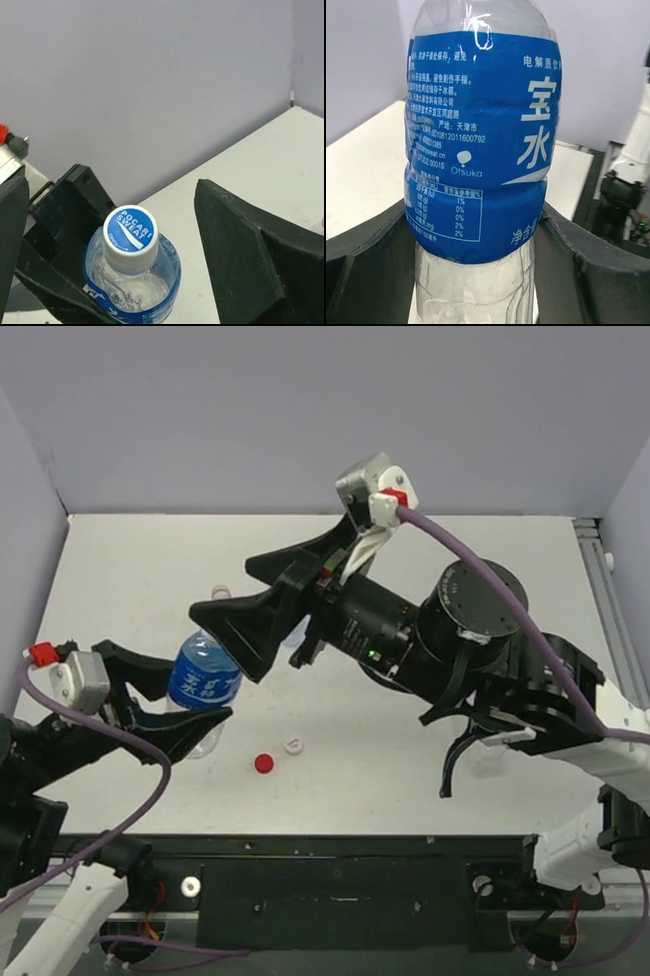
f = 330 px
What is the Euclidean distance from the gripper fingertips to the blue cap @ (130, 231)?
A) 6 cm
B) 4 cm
B
